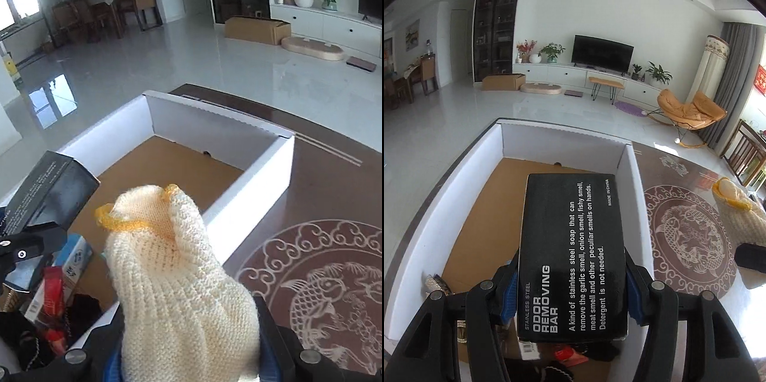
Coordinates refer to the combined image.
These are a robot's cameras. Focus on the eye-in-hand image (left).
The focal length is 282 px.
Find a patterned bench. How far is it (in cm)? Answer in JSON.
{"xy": [368, 292], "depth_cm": 30.5}
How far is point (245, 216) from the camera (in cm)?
34.7
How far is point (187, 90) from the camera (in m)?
0.701
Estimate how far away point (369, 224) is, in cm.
36.4
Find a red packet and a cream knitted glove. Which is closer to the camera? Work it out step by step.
Red packet: at (54, 283), depth ≈ 32.7 cm
Cream knitted glove: at (182, 305), depth ≈ 10.0 cm
Comparison: 10.0 < 32.7
Closer: cream knitted glove
